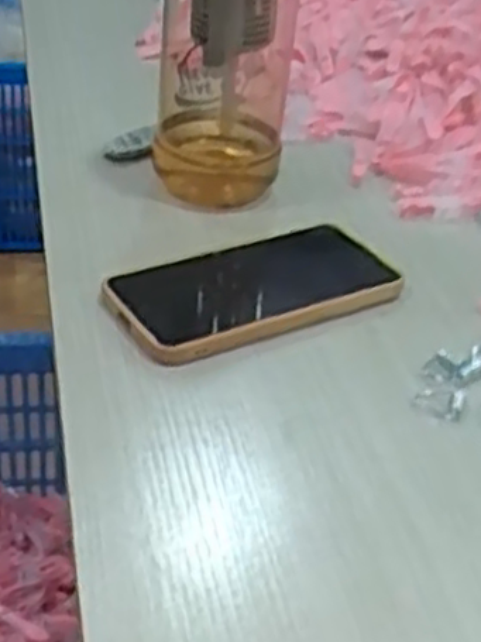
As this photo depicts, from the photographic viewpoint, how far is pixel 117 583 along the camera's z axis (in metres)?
0.361

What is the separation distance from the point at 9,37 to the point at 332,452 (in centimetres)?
151.1

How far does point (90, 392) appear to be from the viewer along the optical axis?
1.467ft

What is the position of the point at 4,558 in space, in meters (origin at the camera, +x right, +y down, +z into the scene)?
(-0.248, 0.249, 0.999)

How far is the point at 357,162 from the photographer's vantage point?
66.5cm

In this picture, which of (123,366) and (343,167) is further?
(343,167)

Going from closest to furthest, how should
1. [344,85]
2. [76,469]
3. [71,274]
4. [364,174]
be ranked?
1. [76,469]
2. [71,274]
3. [364,174]
4. [344,85]

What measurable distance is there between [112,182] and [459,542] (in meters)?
0.339

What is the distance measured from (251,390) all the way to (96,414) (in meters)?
0.076

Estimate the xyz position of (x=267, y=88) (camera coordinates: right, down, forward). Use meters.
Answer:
(0.019, -0.171, 0.712)

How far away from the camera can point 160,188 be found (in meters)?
0.631

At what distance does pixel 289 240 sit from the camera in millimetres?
565

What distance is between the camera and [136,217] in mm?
575

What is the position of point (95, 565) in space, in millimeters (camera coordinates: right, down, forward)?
(-56, 94, 369)

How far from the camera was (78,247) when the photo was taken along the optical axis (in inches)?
20.79

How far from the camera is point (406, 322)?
1.704ft

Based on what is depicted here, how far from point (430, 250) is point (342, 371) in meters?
0.144

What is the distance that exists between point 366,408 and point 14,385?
2.220 ft

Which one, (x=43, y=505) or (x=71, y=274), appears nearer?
(x=71, y=274)

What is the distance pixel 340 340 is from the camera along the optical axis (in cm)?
50.1

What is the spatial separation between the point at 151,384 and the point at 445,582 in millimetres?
163

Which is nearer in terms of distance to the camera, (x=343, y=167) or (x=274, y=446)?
(x=274, y=446)

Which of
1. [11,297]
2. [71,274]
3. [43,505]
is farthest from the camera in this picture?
[11,297]
